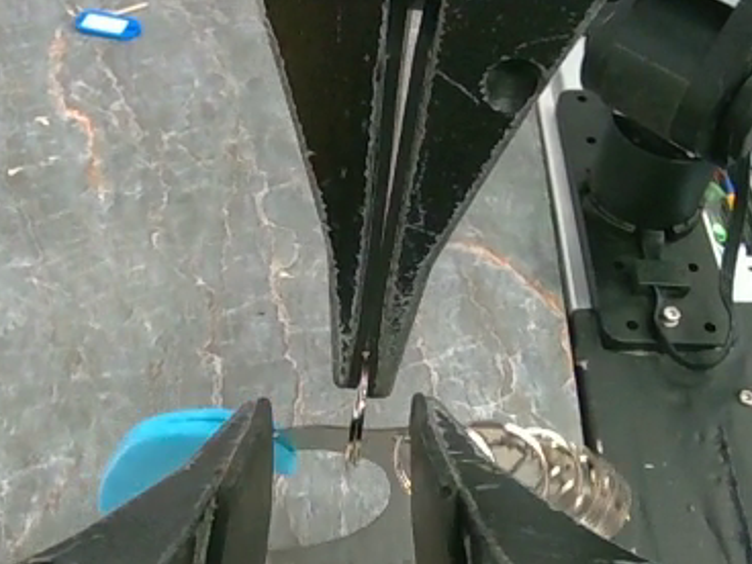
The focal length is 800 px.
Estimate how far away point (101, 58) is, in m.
0.55
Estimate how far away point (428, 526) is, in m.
0.12
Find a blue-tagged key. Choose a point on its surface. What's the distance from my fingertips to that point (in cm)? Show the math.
Where the fingertips would meet: pixel (339, 417), depth ≈ 14.9 cm
Blue-tagged key: pixel (99, 23), depth ≈ 57.0 cm
Ahead = object depth - fingertip depth = 57.0 - 14.9 = 42.1 cm
Right of the fingertips ≈ -17.7 cm
Down from the fingertips ≈ -22.8 cm
Total distance = √(ahead² + right² + down²) = √(42.1² + (-17.7)² + (-22.8)²) = 51.0 cm
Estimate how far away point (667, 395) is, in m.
0.39
